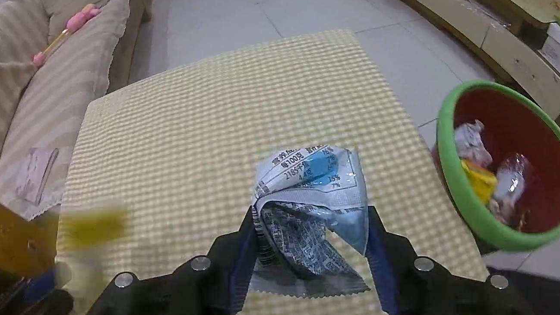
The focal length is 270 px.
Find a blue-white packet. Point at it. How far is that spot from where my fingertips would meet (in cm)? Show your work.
Where the fingertips would meet: pixel (312, 222), depth ≈ 12.9 cm
Blue-white packet: pixel (309, 192), depth ≈ 10.3 cm
Forward = object depth − fingertip depth = 10.3 − 12.9 = -2.6 cm
Right of the fingertips ≈ -0.2 cm
Down from the fingertips ≈ -2.0 cm
Straight-line distance = √(forward² + right² + down²) = √((-2.6)² + (-0.2)² + (-2.0)²) = 3.3 cm
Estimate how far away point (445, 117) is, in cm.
28.0
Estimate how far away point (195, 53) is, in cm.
121.1
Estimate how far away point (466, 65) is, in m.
1.055
